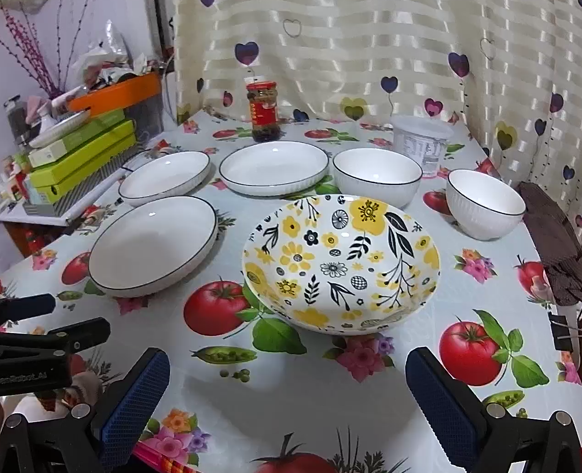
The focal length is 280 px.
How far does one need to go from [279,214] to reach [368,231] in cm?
9.9

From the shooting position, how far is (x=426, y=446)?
143 mm

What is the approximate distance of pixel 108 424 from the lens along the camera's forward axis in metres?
0.053

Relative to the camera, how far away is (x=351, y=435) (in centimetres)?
16.0

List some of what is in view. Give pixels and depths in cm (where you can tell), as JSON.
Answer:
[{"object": "binder clip", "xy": [566, 331]}, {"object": "brown cloth", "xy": [557, 251]}, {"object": "yellow flowered bowl", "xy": [341, 260], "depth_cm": 29.0}, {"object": "white plastic tub", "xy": [422, 145], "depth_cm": 41.1}]

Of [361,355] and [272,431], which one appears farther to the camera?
[361,355]

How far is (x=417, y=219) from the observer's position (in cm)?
35.6

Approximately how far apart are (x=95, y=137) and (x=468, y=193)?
774 millimetres

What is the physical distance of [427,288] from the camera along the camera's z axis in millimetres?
210

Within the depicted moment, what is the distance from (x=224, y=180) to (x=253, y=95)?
259 mm

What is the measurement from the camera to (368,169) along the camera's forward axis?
0.397 meters

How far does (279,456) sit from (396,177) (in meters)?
0.369

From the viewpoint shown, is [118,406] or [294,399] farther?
[294,399]

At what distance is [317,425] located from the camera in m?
0.169

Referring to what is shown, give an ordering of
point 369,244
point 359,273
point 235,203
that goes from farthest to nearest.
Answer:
point 235,203, point 369,244, point 359,273

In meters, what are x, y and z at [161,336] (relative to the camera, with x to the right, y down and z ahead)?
(-0.124, 0.093, 0.236)

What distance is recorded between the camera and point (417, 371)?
9.2 cm

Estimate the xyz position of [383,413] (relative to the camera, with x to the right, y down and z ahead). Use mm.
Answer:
(70, 129, 171)
